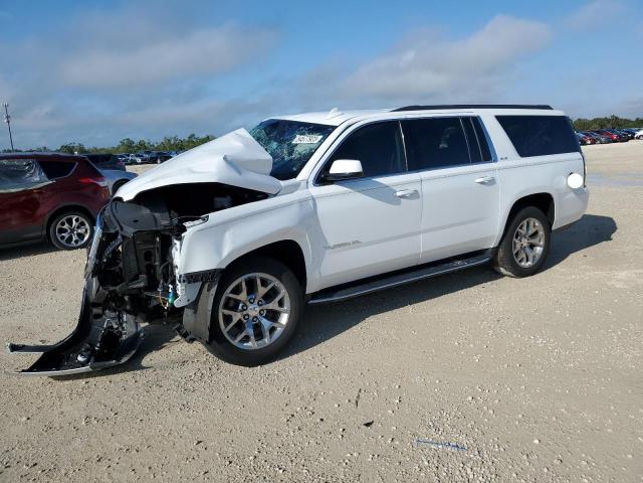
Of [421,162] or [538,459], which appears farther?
[421,162]

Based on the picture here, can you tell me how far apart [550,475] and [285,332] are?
2.15m

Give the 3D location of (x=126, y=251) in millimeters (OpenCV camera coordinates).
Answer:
(-1446, 71, 4016)

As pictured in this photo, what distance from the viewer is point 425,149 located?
5227mm

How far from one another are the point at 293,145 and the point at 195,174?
125cm

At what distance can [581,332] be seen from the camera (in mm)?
4652

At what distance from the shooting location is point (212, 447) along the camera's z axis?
10.6 ft

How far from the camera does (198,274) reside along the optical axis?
12.7 ft

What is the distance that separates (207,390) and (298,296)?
3.34ft

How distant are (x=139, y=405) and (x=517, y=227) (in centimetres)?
431

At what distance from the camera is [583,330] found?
4688 mm

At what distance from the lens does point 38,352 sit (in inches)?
164

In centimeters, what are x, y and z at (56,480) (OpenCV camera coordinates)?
(-145, 131, 298)

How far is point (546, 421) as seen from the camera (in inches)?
131

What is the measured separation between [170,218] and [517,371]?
2.79 meters

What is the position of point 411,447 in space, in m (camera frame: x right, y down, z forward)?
(0.52, 1.18, 3.13)

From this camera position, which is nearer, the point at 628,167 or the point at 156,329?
the point at 156,329

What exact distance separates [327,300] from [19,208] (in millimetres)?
6199

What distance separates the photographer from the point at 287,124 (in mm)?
5332

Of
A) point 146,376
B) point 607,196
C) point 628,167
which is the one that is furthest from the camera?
point 628,167

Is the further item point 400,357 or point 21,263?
point 21,263

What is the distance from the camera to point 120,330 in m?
4.45

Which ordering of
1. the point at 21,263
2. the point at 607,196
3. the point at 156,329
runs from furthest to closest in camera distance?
the point at 607,196
the point at 21,263
the point at 156,329
